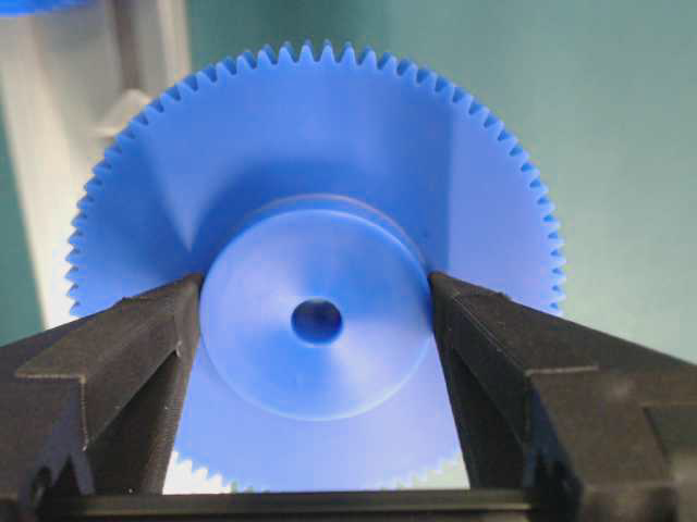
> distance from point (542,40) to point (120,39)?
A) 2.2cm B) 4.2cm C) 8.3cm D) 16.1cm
D
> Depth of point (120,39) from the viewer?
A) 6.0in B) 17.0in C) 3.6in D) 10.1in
D
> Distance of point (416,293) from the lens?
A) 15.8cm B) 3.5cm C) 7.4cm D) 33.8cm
A
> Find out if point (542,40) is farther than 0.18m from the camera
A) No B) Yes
B
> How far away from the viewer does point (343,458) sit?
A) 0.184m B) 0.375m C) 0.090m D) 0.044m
A
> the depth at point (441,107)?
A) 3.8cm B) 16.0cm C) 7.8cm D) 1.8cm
B
